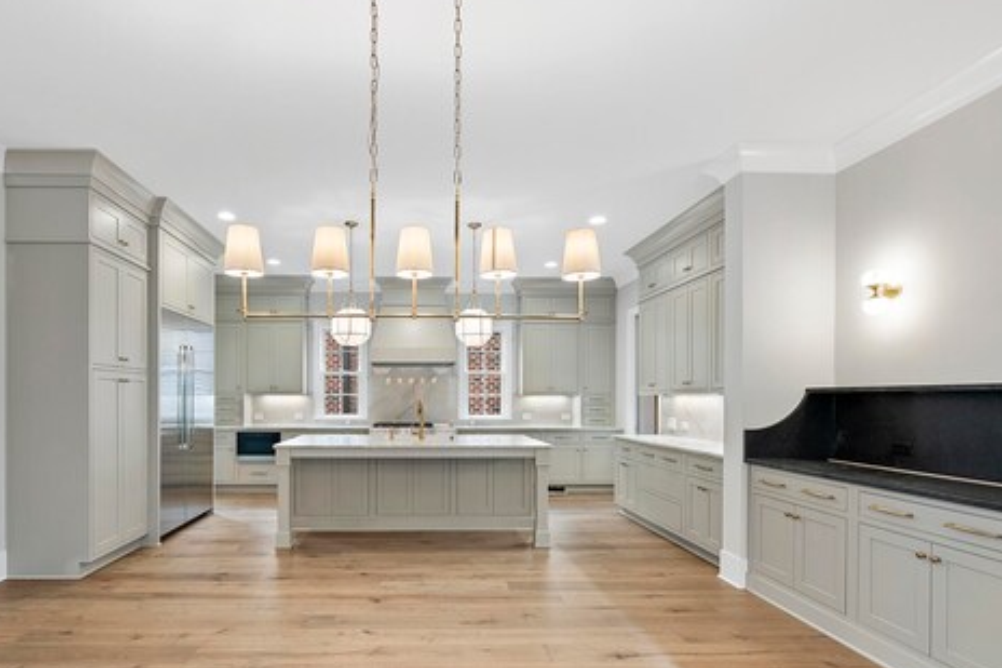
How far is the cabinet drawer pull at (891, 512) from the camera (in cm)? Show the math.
Edge pixels: (868, 506), (914, 517)
Real size ≈ 21.8 cm
Size in pixels = sqrt((914 - 868)^2 + (517 - 506)^2) = 47 px
Focal length ≈ 600 px
Depth = focal length * real size / size in pixels = 600 * 21.8 / 47 = 278.3 cm
